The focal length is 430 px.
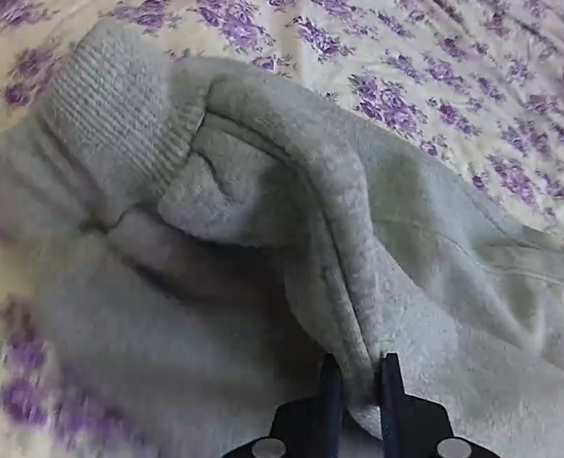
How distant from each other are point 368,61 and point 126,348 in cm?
33.7

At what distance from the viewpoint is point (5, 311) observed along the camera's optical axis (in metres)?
0.14

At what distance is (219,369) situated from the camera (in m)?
0.16

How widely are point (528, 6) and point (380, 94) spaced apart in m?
0.41

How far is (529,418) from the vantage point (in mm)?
185

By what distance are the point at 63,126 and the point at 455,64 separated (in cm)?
50.0

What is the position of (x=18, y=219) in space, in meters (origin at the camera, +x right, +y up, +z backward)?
(-0.113, 0.006, -0.157)

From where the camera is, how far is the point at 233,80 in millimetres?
129

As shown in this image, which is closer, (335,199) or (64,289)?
(335,199)

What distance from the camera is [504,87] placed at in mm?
521

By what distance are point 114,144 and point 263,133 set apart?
5.3cm

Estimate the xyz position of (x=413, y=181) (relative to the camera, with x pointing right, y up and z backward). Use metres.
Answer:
(0.083, 0.031, -0.262)

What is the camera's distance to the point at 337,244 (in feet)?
0.38

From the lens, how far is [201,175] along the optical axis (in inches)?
5.09

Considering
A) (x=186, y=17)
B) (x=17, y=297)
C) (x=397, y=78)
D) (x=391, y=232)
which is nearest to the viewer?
(x=17, y=297)

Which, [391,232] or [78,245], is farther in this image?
[391,232]

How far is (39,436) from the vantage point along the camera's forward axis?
0.420ft

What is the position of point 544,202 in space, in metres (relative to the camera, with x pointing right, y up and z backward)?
(0.279, 0.034, -0.398)

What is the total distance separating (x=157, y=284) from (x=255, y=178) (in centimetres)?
6.7

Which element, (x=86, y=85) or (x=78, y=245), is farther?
(x=78, y=245)

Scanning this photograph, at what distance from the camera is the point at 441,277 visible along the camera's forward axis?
0.25 meters

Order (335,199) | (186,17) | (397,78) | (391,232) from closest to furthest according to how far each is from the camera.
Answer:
(335,199) → (391,232) → (186,17) → (397,78)

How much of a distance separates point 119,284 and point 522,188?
0.39m
